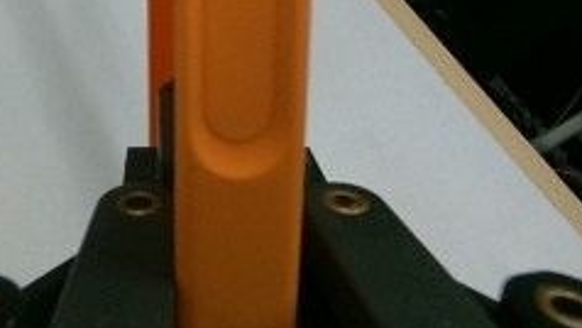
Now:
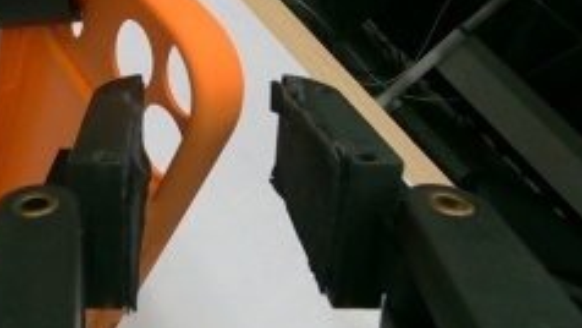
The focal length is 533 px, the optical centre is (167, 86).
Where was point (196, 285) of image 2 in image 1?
hidden
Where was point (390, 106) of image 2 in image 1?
hidden
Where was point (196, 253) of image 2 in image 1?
hidden
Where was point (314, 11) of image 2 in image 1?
hidden
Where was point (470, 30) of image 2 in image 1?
out of view
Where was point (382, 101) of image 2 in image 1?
hidden
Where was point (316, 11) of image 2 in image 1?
hidden
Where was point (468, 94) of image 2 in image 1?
out of view
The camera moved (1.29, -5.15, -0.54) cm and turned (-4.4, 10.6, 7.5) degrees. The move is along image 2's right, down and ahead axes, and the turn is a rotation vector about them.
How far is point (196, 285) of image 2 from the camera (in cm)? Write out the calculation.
In image 1: hidden, so can't triangulate
Depth by eye ≈ 27.5 cm
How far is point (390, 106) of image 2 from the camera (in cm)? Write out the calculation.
In image 1: hidden, so can't triangulate
Depth by eye ≈ 173.6 cm
